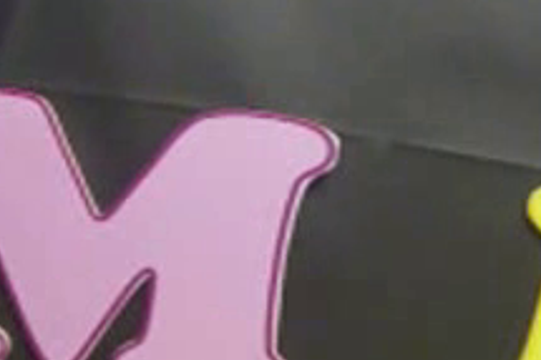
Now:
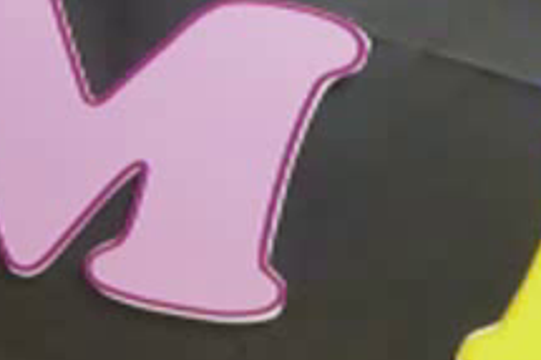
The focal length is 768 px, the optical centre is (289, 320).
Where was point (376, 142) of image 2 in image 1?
[360, 233]
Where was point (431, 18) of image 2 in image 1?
[396, 109]
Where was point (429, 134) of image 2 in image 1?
[409, 221]
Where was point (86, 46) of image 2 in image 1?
[88, 167]
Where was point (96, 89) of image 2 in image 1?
[102, 205]
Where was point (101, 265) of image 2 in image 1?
out of view
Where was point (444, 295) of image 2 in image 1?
out of view
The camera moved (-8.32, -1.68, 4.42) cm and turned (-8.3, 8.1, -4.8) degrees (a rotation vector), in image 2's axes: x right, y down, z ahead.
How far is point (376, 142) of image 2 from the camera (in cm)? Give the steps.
Match in image 1: (360, 233)
Lens distortion: too large to triangulate
Depth ~ 56.1 cm
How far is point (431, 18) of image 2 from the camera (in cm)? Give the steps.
Match in image 1: (396, 109)
Lens distortion: too large to triangulate
Depth ~ 52.8 cm
